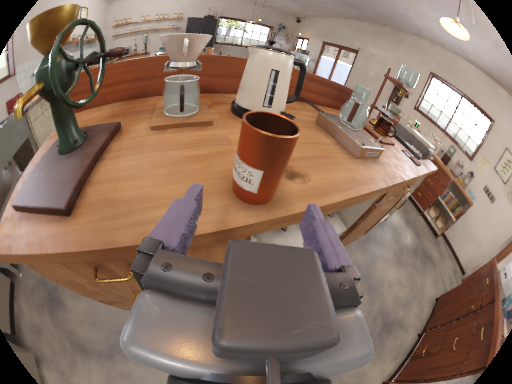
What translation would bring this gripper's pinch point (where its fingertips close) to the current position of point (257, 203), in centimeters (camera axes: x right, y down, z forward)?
(0.4, 0.4, 10.2)

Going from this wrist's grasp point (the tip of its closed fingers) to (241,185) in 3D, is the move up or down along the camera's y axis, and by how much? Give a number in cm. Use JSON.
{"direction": "up", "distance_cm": 2.3}

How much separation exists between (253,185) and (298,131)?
0.300 ft

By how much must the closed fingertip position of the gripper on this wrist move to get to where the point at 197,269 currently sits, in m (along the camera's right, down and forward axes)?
(-0.022, 0.018, -0.094)

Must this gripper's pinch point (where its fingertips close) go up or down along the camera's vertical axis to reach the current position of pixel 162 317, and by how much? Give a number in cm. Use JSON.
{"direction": "down", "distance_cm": 2.7}

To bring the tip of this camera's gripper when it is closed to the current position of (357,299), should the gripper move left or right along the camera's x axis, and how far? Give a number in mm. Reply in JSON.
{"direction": "right", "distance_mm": 48}

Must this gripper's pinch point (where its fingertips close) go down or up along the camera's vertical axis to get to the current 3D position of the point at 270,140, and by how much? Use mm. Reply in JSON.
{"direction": "up", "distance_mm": 69}

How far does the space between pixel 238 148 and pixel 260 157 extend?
0.123 feet

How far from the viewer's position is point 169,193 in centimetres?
24.5

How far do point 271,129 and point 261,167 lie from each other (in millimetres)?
73

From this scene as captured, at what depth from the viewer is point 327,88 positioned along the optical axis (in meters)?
0.759

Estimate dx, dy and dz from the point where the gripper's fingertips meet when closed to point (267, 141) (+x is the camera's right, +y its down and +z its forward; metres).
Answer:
(0.014, -0.068, 0.026)

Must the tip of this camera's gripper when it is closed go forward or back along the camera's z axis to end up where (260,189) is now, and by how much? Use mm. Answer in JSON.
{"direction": "forward", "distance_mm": 80}

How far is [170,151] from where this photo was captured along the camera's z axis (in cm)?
31.2

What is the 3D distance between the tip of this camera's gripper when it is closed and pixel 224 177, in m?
0.150

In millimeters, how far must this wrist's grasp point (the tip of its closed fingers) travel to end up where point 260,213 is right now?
102

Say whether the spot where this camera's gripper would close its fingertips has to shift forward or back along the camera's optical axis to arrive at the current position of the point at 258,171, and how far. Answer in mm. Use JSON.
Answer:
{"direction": "forward", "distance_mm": 57}

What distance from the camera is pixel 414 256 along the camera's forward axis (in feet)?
4.352

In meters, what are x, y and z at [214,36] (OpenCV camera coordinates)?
(-1.109, -4.157, 3.275)

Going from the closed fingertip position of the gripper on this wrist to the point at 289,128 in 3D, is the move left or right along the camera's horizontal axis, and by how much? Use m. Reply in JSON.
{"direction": "right", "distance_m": 0.048}
